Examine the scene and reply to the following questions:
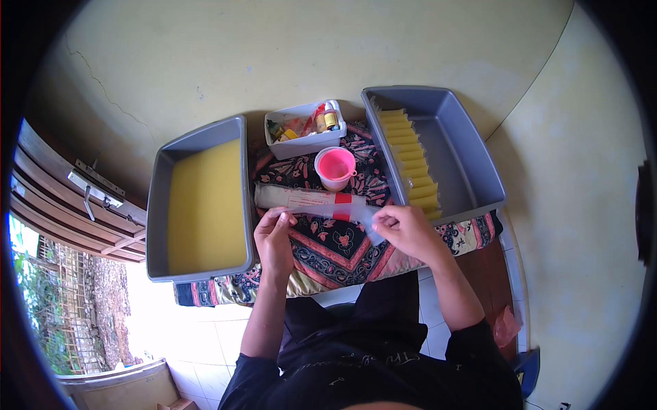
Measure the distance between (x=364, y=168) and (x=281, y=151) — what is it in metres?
0.217

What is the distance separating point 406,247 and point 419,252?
0.023 metres

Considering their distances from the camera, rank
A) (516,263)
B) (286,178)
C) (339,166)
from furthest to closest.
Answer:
(516,263)
(286,178)
(339,166)

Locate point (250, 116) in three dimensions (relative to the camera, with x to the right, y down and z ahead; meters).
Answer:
(-0.216, -0.258, 0.488)

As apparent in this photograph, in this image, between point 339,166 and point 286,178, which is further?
point 286,178

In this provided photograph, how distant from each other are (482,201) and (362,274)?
0.388 meters

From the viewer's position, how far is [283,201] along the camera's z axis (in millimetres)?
491

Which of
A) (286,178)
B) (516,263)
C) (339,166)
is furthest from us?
(516,263)

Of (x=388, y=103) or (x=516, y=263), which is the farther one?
(x=516, y=263)

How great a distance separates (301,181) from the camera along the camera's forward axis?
531 mm

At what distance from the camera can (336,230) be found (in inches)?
19.49

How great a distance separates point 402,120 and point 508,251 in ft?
3.029

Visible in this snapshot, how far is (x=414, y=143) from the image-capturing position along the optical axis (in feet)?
1.683

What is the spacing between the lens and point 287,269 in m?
0.361

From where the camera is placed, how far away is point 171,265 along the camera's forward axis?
1.301 ft

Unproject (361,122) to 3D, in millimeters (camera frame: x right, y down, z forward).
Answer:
(89, -269, 582)

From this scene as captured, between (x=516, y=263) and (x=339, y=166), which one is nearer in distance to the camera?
(x=339, y=166)

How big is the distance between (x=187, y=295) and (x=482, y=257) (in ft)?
3.906

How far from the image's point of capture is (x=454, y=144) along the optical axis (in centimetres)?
54.7

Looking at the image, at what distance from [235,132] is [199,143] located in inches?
4.49

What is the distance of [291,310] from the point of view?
558mm

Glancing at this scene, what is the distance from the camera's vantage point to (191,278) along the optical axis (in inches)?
13.09

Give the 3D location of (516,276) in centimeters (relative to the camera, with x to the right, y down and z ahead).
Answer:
(99.8, 34.4, 75.6)
